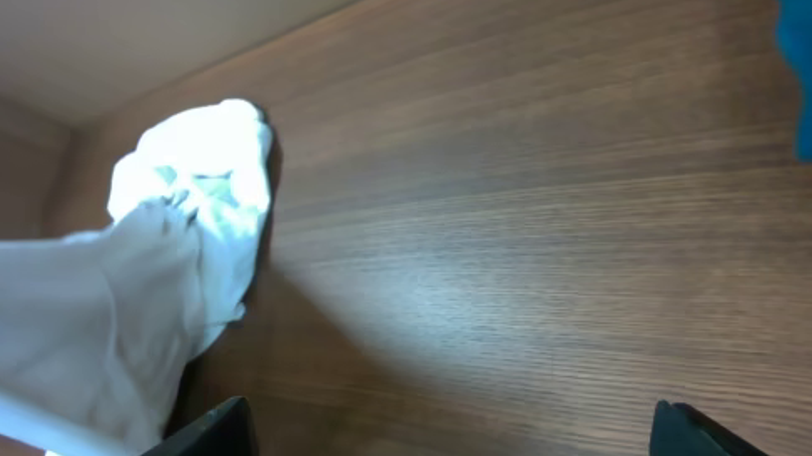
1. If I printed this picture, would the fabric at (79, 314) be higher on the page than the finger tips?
Yes.
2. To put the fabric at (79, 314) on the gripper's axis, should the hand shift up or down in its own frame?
It's down.
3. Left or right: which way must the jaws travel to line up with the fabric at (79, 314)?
Confirmed: left.
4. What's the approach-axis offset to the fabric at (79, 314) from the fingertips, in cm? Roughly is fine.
22 centimetres more.
